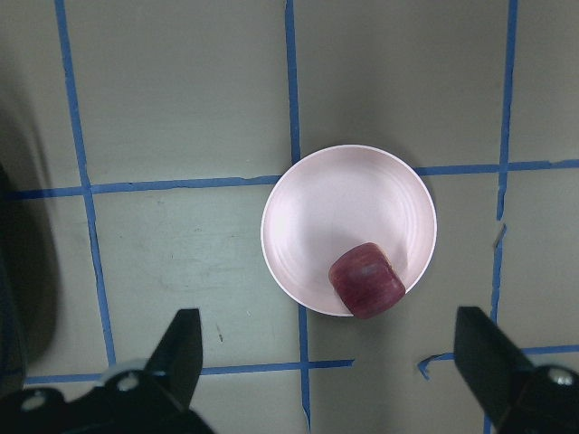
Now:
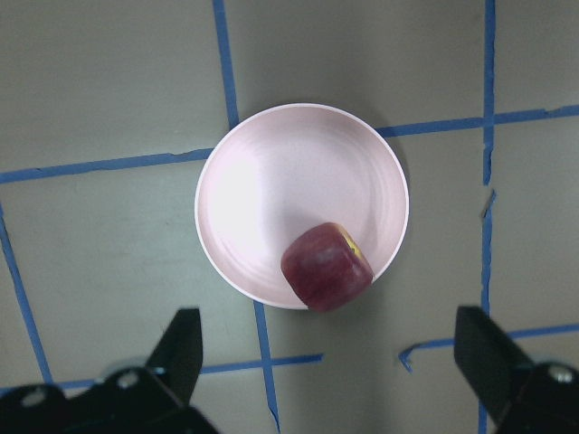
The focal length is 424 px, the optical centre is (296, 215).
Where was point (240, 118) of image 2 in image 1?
[302, 153]
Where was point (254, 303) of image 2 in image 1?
[300, 310]
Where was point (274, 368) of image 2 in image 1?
[310, 370]
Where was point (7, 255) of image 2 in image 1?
[93, 255]
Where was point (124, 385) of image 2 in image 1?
on the gripper
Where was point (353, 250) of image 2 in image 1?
[390, 266]
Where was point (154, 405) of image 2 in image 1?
on the gripper
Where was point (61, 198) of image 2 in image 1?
[147, 209]
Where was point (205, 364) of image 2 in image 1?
[251, 362]
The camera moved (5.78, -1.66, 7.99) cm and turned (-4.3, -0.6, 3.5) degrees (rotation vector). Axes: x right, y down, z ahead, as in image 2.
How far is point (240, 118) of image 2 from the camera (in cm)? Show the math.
In image 1: (302, 153)
Lens distortion: small
Without the rotation = (302, 153) rotated by (4.3, 0.6, -3.5) degrees = (302, 120)
Shift in x = 302 − 240 = 62 px
Pixels from centre = 302 − 296 = 6 px
Depth = (focal length × move right − pixels from centre × move ahead) ÷ shift = (424 × 5.78 − 6 × 7.99) ÷ 62 = (2450.72 − 47.94) ÷ 62 = 2402.78 ÷ 62 = 38.8 cm
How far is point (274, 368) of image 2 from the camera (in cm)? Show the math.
In image 1: (310, 370)
Lens distortion: small
Without the rotation = (310, 370) rotated by (4.3, 0.6, -3.5) degrees = (322, 334)
Shift in x = 322 − 274 = 48 px
Pixels from centre = 322 − 296 = 26 px
Depth = (focal length × move right − pixels from centre × move ahead) ÷ shift = (424 × 5.78 − 26 × 7.99) ÷ 48 = (2450.72 − 207.74) ÷ 48 = 2242.98 ÷ 48 = 46.7 cm
